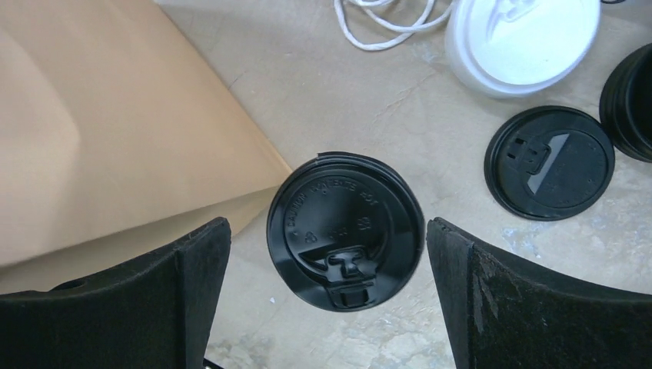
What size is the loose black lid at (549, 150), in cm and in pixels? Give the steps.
Real size ≈ 8.6 cm
Edge pixels: (549, 106), (549, 220)
Apparent size = 220 - 106 = 114 px
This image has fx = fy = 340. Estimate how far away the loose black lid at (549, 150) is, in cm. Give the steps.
Distance from the camera = focal length * real size / apparent size = 340 * 8.6 / 114 = 25.6 cm
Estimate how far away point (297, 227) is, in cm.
17.8
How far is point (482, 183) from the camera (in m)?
0.27
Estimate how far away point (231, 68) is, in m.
0.30
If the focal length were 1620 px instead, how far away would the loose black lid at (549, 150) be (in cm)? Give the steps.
Distance from the camera = focal length * real size / apparent size = 1620 * 8.6 / 114 = 122.2 cm
